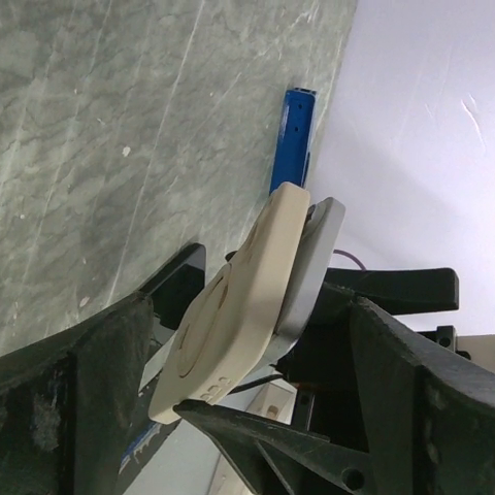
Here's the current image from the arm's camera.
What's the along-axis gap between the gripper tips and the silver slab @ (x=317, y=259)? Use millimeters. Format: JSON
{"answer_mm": 13}
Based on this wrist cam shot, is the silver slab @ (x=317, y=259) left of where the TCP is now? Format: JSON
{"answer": false}
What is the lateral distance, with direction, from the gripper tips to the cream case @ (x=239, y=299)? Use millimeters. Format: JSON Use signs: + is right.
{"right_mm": -4}
